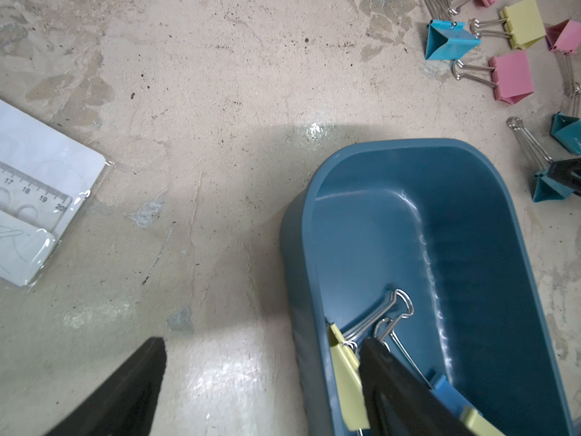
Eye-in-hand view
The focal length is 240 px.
Can you tell me which is farther away, the surface at x=392, y=166 or the surface at x=524, y=121?
=> surface at x=524, y=121
For this image, determine the depth of the surface at x=381, y=242. I need it in cm. No need to be exact. Digits only.
=> 21
Please tell me whether the surface at x=450, y=40 or the surface at x=328, y=291 is farther from the camera.
=> surface at x=450, y=40
What's the z-distance of the surface at x=463, y=379 from the camera (cm)? No need to be exact. Digits only.
=> 21
Distance of the surface at x=80, y=45 from camera < 30 centimetres? (yes/no)
=> Yes
Estimate the true distance between the surface at x=524, y=121 and the surface at x=80, y=45. I need it in cm. No need to be exact. Digits only.
=> 45
